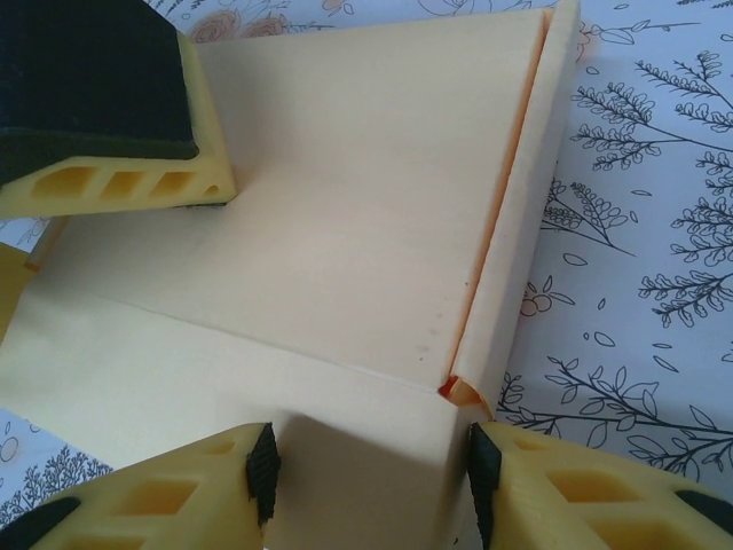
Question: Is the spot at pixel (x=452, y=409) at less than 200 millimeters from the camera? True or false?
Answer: true

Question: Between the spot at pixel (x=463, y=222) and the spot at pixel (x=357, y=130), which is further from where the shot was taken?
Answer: spot at pixel (x=357, y=130)

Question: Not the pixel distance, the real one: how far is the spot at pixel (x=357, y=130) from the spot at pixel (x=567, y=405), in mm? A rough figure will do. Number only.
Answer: 88

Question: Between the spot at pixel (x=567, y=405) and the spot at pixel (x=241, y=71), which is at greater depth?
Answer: spot at pixel (x=241, y=71)

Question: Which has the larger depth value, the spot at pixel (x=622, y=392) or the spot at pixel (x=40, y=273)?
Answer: spot at pixel (x=40, y=273)

